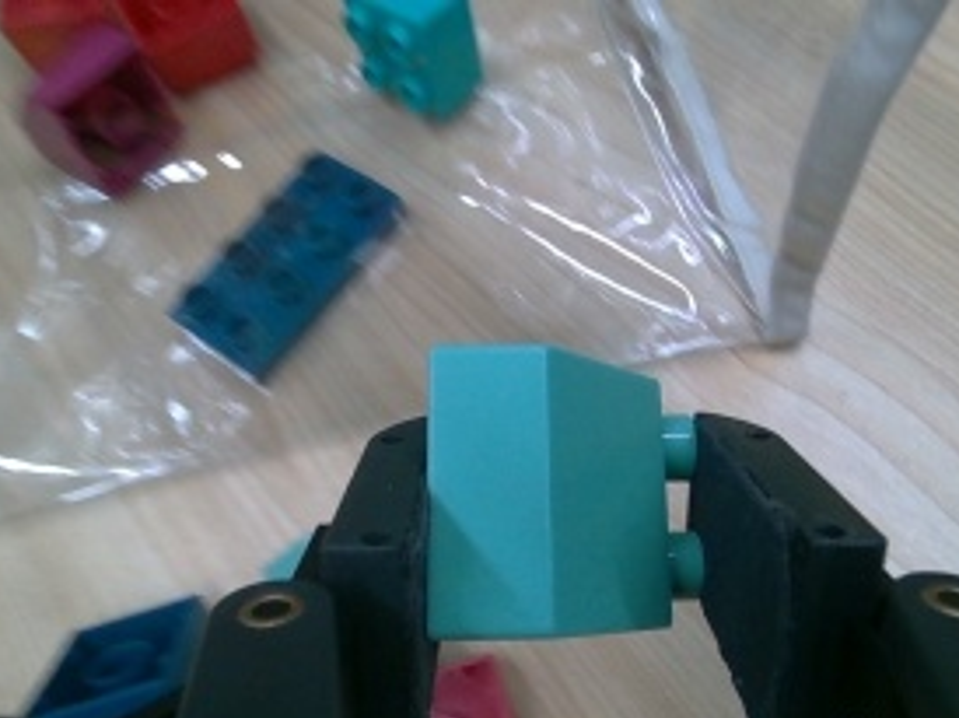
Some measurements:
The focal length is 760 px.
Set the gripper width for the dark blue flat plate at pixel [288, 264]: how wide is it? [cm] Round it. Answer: 3 centimetres.
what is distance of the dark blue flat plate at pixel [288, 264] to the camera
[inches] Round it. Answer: 8 inches.
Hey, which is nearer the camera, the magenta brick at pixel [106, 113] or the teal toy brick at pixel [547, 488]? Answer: The teal toy brick.
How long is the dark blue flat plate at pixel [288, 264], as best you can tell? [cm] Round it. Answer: 6 centimetres.
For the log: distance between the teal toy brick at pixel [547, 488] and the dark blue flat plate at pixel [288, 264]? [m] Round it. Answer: 0.14 metres.
